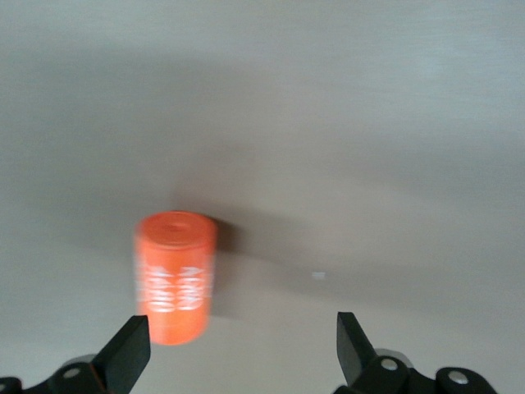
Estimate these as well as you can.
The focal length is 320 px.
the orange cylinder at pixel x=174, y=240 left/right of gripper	Left
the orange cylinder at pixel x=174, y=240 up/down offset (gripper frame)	3.6 centimetres up
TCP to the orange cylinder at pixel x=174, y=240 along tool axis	3.0 centimetres
